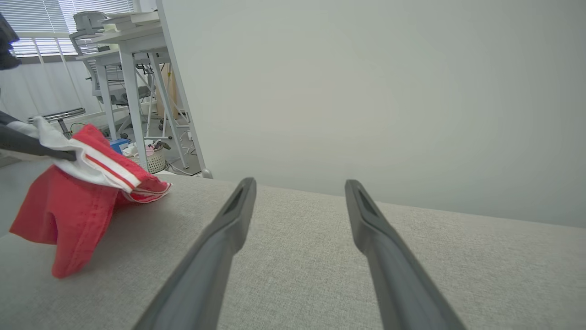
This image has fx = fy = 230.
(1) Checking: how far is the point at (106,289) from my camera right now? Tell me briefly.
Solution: The camera is separated from the point at (106,289) by 24.6 cm.
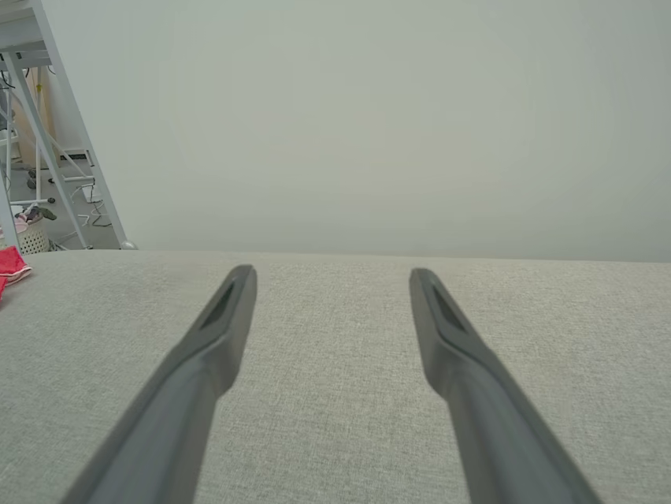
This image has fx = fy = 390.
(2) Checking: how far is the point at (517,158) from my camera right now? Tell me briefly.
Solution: The camera is separated from the point at (517,158) by 56.8 cm.
